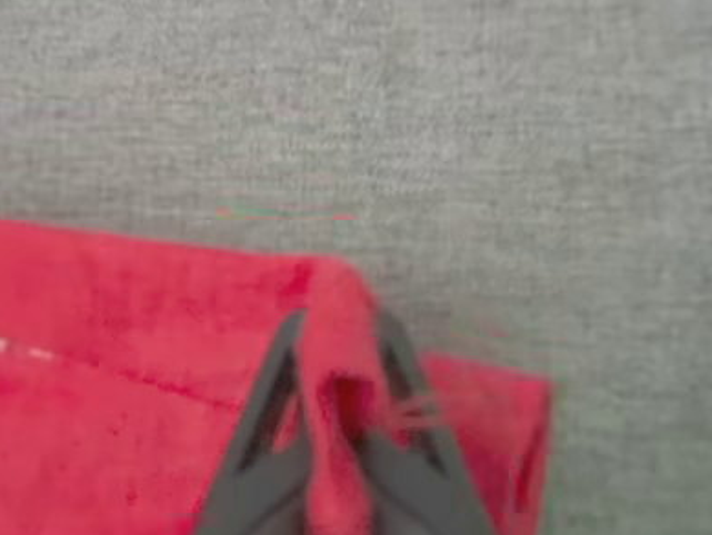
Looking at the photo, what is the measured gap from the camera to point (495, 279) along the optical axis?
0.132 metres

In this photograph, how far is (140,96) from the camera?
149mm

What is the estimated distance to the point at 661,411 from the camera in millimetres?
124

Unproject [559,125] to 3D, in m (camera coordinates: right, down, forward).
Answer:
(0.030, -0.021, 0.134)

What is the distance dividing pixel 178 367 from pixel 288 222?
2.8 centimetres

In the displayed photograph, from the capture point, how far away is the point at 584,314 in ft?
0.421

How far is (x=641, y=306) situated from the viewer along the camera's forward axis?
0.127 metres

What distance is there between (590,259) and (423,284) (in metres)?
0.024

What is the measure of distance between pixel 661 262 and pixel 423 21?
0.052 metres

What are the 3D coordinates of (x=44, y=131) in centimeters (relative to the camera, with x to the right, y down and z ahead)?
(-5.3, -2.3, 15.1)

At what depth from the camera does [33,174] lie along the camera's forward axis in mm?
150

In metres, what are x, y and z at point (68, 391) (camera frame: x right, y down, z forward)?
(-0.044, 0.019, 0.135)

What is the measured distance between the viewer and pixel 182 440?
12.7cm

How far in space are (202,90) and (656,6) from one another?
0.072 m

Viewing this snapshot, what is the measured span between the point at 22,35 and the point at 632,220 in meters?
0.108

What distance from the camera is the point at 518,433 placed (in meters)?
0.123

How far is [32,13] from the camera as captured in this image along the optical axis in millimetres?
158

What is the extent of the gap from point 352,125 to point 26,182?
5.6 centimetres
